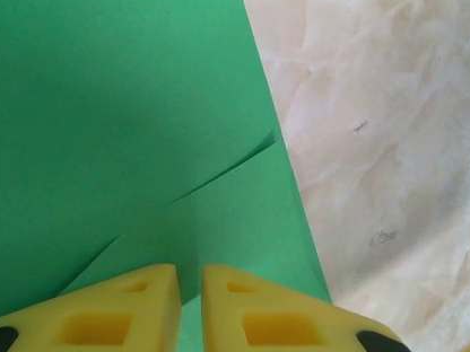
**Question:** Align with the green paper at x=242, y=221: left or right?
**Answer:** Should be right.

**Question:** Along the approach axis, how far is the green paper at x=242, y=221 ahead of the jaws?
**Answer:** I'd say 1.2cm.

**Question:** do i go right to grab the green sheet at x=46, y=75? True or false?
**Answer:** False

